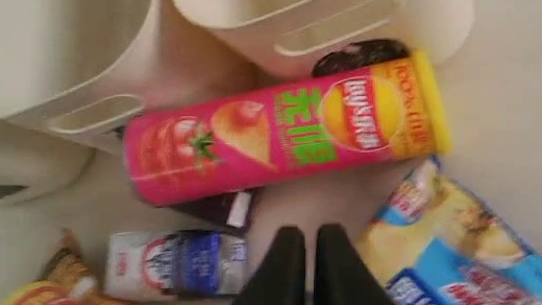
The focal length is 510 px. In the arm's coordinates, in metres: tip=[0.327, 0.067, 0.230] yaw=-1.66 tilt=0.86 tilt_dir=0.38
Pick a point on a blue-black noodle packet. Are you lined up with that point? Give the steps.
Blue-black noodle packet: at (479, 292)
Going straight down, the gripper lands at: (466, 304)
Gap right in the picture ≈ 0.008 m
Gap up in the picture ≈ 0.006 m
Picture right, in the arm's axes = (cos(yaw), sin(yaw)) = (cos(-1.66), sin(-1.66)) = (-0.089, -0.996)
Picture up, in the arm's axes = (-sin(yaw), cos(yaw)) = (0.996, -0.089)
Move = gap right * picture right + gap up * picture up = 0.008 * (-0.089, -0.996) + 0.006 * (0.996, -0.089) = (0.005, -0.009) m
Goal = tip + move = (0.327, 0.067) + (0.005, -0.009) = (0.332, 0.058) m
Distance to move = sqrt(0.005^2 + (-0.009)^2) = 0.010 m
Lined up (within 0.02 m)? 0.010 < 0.02, so yes
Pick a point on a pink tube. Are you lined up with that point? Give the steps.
Pink tube: at (284, 141)
Going straight down, the gripper lands at: (466, 304)
Gap right in the picture ≈ -0.094 m
Gap up in the picture ≈ 0.093 m
Picture right, in the arm's axes = (cos(yaw), sin(yaw)) = (cos(-1.66), sin(-1.66)) = (-0.089, -0.996)
Picture up, in the arm's axes = (-sin(yaw), cos(yaw)) = (0.996, -0.089)
Move = gap right * picture right + gap up * picture up = -0.094 * (-0.089, -0.996) + 0.093 * (0.996, -0.089) = (0.101, 0.085) m
Goal = tip + move = (0.327, 0.067) + (0.101, 0.085) = (0.428, 0.152) m
Distance to move = sqrt(0.101^2 + 0.085^2) = 0.132 m
Lined up (within 0.02 m)? 0.132 >= 0.02, so no
